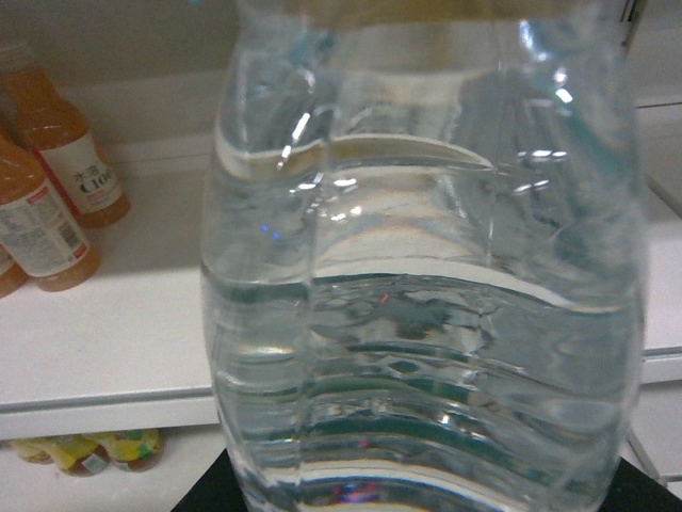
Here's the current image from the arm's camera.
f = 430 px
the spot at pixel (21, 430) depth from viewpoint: 352 mm.
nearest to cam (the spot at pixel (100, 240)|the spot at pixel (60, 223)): The spot at pixel (60, 223).
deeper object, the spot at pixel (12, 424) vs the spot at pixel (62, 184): The spot at pixel (62, 184).
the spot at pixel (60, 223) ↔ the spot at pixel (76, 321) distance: 97 mm.
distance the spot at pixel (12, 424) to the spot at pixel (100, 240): 218 mm.
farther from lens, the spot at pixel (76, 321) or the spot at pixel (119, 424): The spot at pixel (76, 321).
